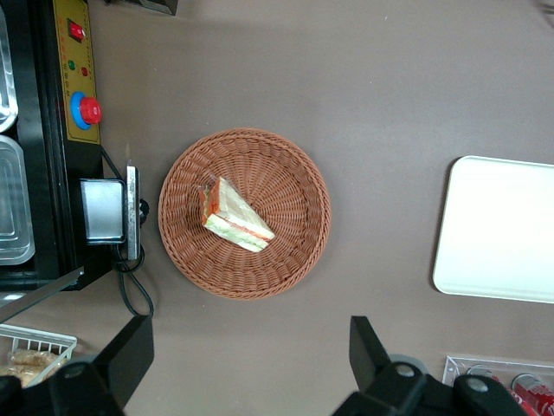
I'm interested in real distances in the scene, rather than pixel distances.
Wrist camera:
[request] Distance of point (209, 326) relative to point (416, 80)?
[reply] It's about 59.8 centimeters.
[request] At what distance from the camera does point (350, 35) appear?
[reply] I'd estimate 58.5 centimeters.
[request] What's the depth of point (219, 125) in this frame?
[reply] Its depth is about 60.1 centimeters.
